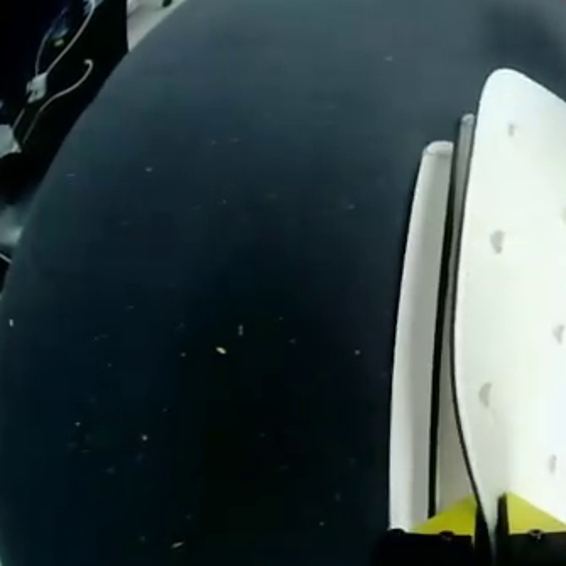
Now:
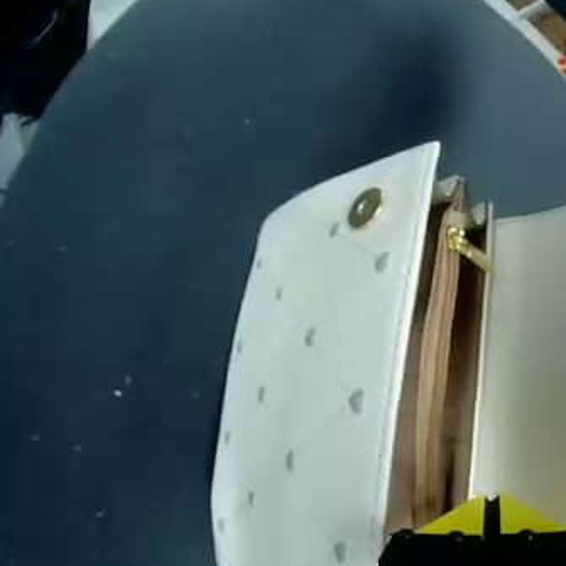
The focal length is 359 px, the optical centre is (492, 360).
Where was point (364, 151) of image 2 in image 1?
hidden
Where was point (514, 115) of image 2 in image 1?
out of view
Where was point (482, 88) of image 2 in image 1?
out of view
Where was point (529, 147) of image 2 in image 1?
out of view
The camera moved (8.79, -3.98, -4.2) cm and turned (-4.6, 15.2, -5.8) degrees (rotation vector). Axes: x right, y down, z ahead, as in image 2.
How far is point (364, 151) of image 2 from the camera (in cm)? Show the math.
In image 1: hidden, so can't triangulate
Depth by eye ≈ 23.5 cm
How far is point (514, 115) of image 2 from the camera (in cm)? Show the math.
In image 1: out of view, so can't triangulate
Depth by eye ≈ 38.7 cm
